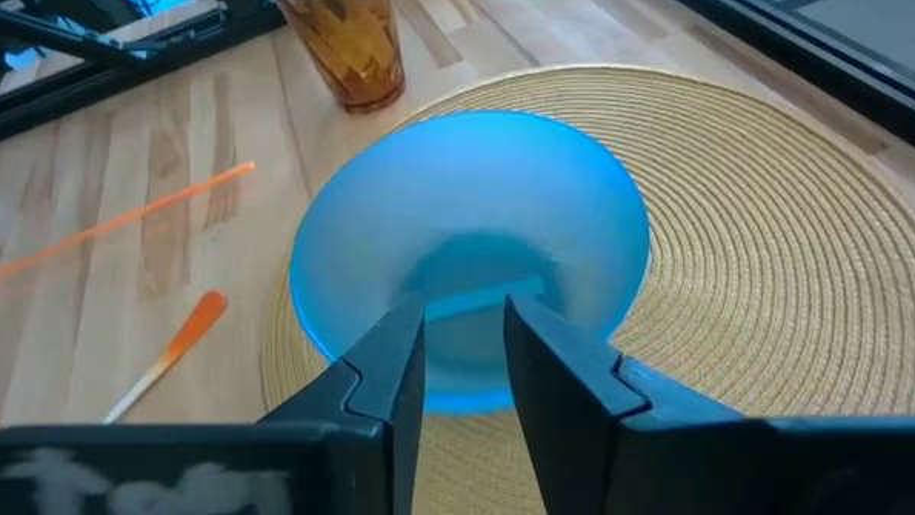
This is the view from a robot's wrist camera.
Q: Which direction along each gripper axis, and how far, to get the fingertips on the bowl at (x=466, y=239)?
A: 0.014 meters to the right, then 0.058 meters down, then 0.203 meters forward
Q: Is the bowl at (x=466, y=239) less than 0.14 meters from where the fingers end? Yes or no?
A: No
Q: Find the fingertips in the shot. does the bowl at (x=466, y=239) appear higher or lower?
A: Higher
